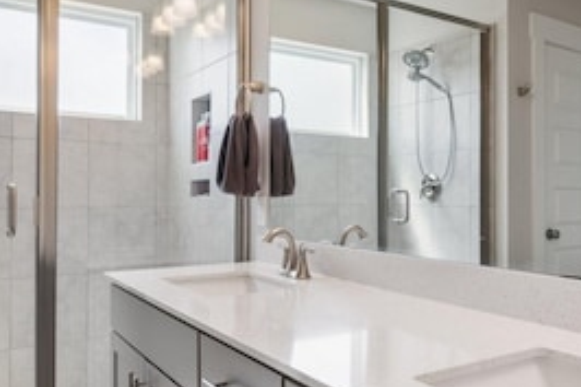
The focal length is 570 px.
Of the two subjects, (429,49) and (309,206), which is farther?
(309,206)

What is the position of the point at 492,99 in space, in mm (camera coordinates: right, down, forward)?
(492, -225, 1311)

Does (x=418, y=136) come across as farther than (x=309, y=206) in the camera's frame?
No

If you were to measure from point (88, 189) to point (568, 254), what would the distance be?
7.27 feet

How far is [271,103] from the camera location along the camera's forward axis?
7.34ft

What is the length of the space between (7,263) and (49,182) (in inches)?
32.7

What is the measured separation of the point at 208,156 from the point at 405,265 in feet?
4.33

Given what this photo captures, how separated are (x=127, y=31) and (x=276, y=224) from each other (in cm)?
132

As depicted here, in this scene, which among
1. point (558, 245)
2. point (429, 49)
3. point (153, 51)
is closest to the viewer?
point (558, 245)

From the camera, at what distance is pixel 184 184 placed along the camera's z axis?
2.82 m

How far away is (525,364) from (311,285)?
891 millimetres

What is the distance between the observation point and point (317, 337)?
1078 mm

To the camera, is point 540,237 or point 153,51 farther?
point 153,51

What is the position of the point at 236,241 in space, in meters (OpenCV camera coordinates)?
(-0.20, 0.20, 2.44)

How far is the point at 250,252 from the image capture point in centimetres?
240

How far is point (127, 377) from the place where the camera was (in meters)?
1.74

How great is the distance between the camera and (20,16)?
2.71 meters

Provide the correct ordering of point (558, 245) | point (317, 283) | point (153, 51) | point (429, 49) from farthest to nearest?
point (153, 51) > point (317, 283) > point (429, 49) > point (558, 245)

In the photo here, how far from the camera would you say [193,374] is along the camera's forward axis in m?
1.27

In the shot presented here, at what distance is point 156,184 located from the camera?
290 cm

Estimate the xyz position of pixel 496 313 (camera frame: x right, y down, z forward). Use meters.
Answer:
(0.48, 0.28, 1.25)

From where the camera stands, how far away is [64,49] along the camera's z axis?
2.72 m

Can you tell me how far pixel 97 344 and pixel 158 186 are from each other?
0.77 meters
